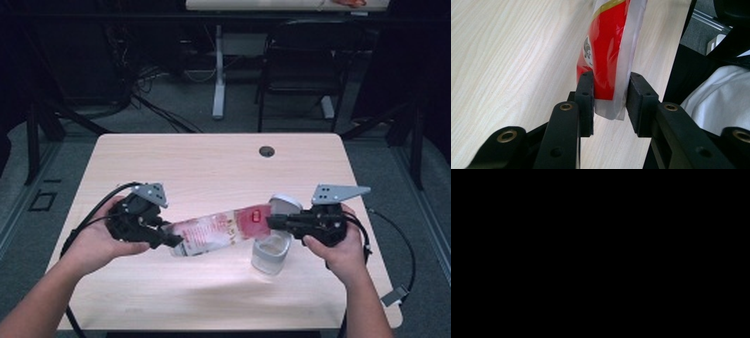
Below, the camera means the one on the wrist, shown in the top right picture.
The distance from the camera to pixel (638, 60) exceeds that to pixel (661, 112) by 24.2 centimetres.
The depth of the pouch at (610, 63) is 9.5 centimetres.
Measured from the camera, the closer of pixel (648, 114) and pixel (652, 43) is pixel (648, 114).
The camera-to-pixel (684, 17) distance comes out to 36.3 centimetres.
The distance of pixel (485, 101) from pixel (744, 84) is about 46.0 centimetres.
